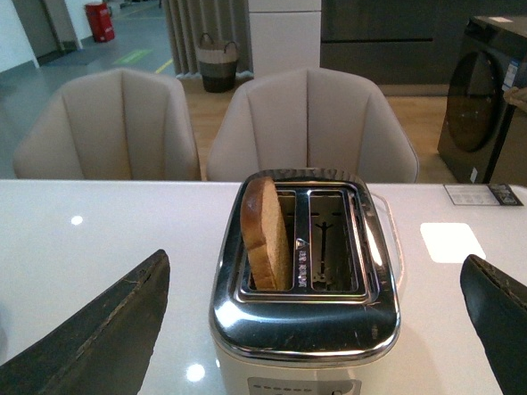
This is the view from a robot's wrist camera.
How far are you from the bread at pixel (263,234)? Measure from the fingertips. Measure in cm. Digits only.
19.3
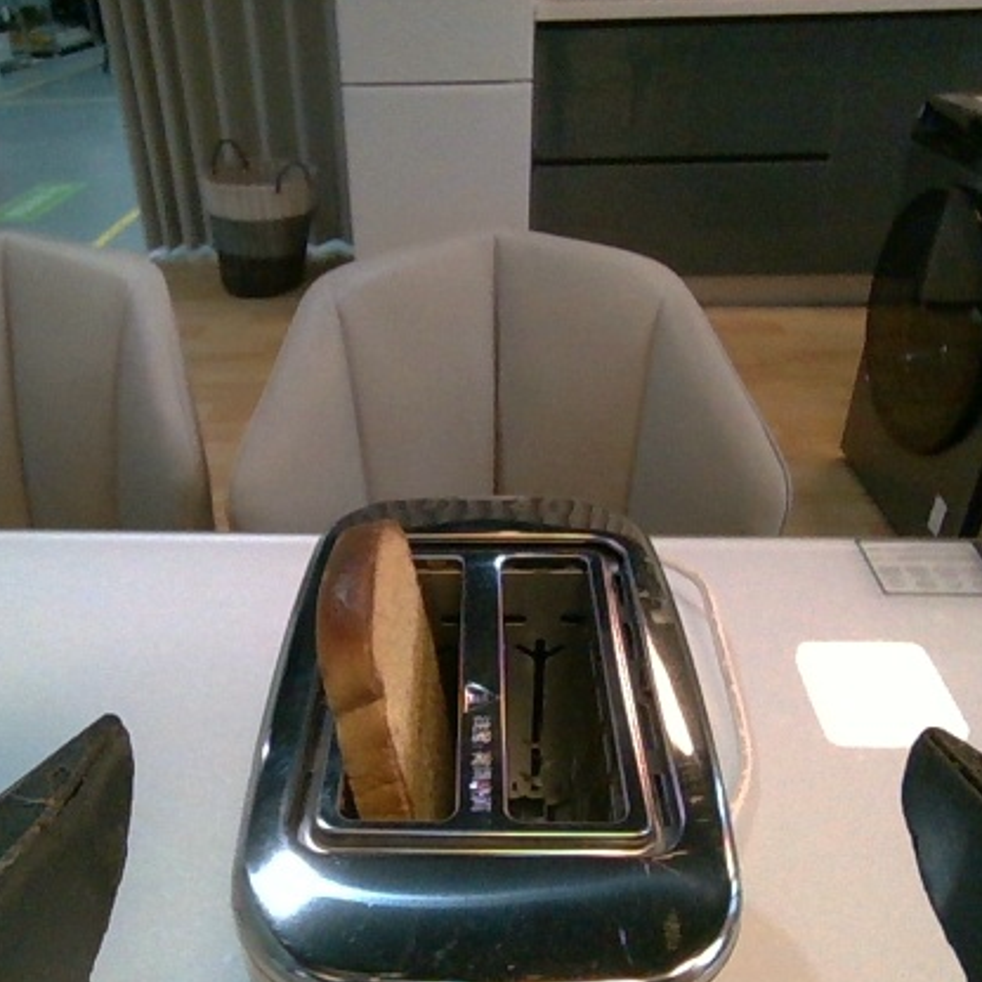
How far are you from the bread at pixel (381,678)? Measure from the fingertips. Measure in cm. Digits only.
19.6
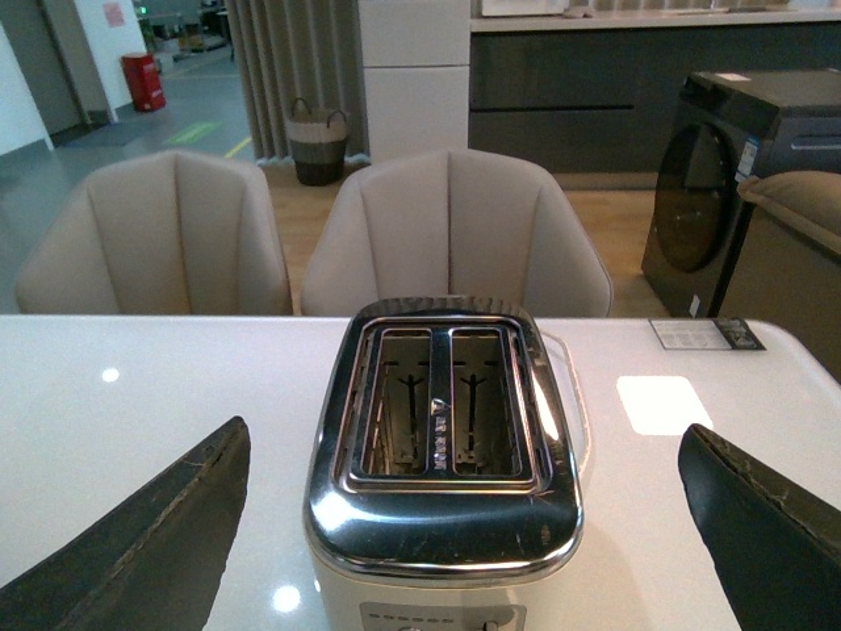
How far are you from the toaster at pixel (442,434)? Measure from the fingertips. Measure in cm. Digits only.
21.3
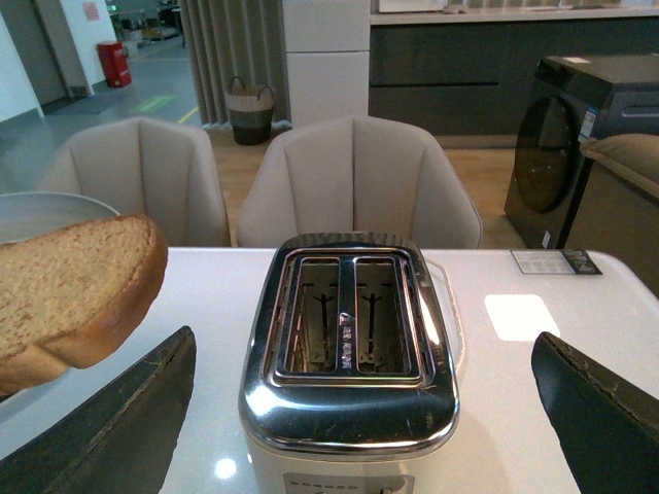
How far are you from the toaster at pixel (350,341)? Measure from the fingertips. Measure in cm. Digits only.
21.1
